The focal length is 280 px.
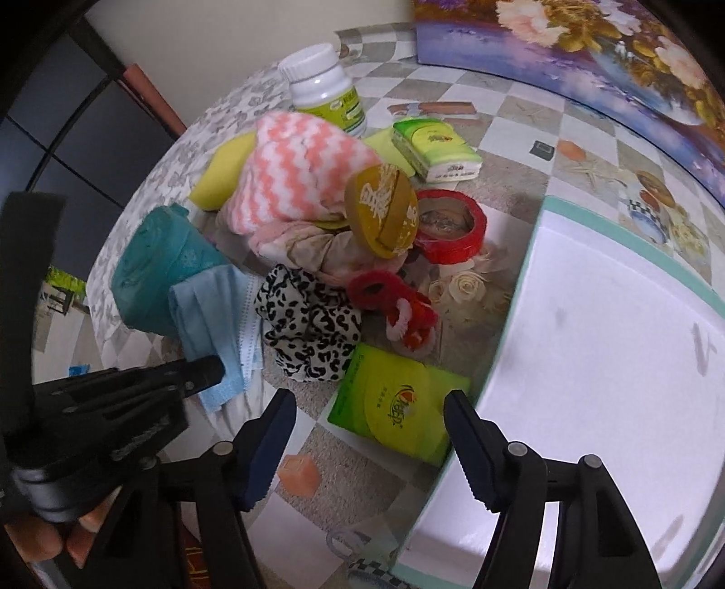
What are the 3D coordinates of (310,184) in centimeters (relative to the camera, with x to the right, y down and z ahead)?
(-3.3, -7.8, 14.6)

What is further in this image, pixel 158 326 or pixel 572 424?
pixel 158 326

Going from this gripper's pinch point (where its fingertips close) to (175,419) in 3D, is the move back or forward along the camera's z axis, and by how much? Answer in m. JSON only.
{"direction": "back", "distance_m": 0.040}

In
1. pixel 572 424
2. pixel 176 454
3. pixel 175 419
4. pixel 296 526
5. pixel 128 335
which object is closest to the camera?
pixel 175 419

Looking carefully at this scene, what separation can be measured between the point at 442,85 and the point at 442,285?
0.871 ft

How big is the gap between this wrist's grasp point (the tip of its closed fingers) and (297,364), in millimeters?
49

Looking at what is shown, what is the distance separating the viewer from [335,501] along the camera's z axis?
144 mm

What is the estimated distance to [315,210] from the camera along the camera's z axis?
15.1cm

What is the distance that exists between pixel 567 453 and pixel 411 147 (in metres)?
0.225

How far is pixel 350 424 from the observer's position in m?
0.134

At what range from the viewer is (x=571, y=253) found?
0.470ft

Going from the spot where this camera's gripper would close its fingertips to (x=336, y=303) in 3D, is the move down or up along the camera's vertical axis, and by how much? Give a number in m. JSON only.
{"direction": "up", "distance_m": 0.045}

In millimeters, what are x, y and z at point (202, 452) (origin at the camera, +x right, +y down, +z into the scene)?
(-132, 107, 176)

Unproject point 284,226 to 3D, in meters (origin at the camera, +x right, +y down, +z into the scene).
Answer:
(-0.044, -0.049, 0.137)

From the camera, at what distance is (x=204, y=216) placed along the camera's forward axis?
0.264 m

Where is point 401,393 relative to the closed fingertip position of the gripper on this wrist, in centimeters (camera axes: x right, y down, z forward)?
(1.5, 0.0, 0.2)

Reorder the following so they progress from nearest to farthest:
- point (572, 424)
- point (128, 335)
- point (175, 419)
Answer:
point (175, 419)
point (572, 424)
point (128, 335)

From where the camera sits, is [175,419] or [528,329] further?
[528,329]

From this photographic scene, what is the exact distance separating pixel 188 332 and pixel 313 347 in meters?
0.078

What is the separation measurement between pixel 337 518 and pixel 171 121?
5.642 feet

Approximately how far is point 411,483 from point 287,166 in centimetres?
19.9

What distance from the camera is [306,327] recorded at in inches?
5.98

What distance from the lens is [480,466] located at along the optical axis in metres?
0.067

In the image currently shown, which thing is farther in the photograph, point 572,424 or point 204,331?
point 204,331

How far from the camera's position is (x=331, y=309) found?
0.500 feet

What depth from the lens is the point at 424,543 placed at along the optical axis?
0.121 meters

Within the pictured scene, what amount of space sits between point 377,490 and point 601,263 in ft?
0.672
